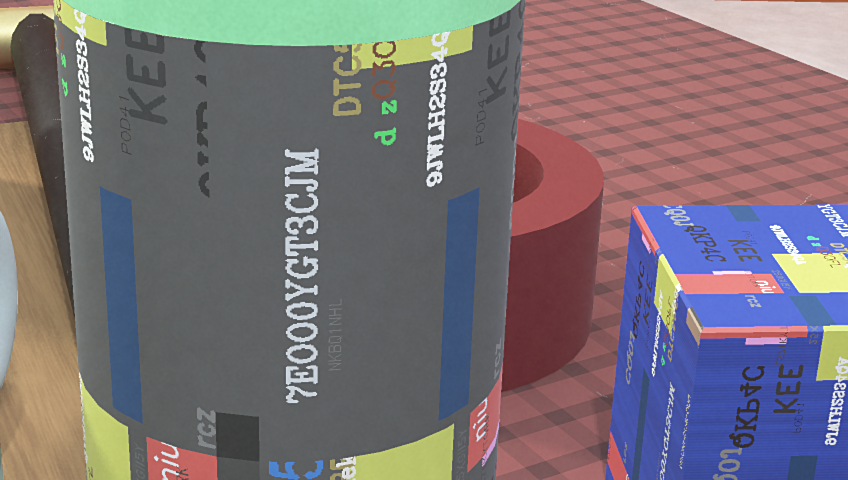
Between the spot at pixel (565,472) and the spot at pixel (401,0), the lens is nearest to the spot at pixel (401,0).
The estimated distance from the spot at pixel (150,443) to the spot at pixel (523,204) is 19.9 cm.
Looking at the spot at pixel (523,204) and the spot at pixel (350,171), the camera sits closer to the spot at pixel (350,171).
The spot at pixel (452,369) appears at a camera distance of 24.6 cm.
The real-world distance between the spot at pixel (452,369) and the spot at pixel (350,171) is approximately 4.3 cm.
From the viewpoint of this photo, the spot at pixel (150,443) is 24.4 cm away.
